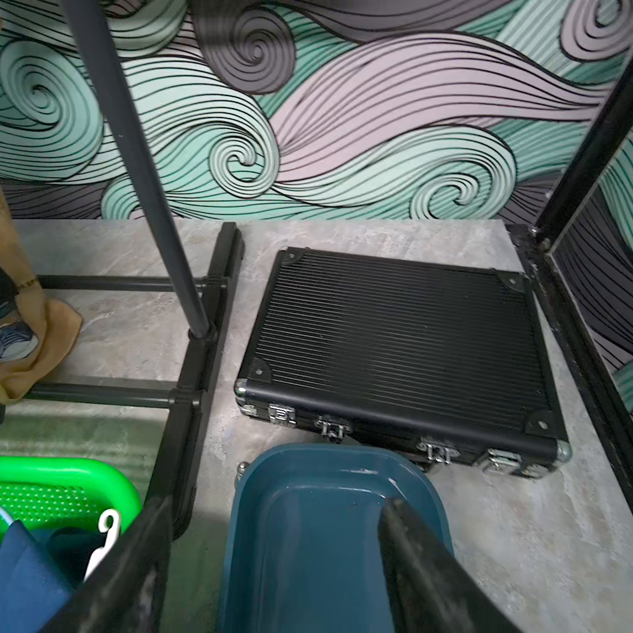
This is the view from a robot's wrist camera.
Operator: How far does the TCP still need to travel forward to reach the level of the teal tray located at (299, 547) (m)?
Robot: 0.133 m.
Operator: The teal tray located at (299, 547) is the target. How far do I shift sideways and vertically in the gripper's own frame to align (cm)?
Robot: Right by 2.6 cm, then down by 22.5 cm.
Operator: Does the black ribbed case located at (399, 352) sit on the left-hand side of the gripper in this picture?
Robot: No.
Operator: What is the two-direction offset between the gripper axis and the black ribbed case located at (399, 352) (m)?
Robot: Right by 0.130 m, then down by 0.105 m.
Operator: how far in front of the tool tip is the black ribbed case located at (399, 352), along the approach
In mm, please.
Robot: 243 mm.
